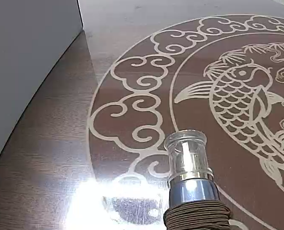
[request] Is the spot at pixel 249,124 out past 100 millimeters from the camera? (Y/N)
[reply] Y.
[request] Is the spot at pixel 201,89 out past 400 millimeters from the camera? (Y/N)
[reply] N.
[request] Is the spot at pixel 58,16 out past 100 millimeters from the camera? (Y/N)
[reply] Y.
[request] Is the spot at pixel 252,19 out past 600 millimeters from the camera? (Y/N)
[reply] N.
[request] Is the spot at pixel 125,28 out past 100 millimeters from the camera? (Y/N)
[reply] Y.
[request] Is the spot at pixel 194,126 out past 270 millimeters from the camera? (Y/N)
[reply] N.
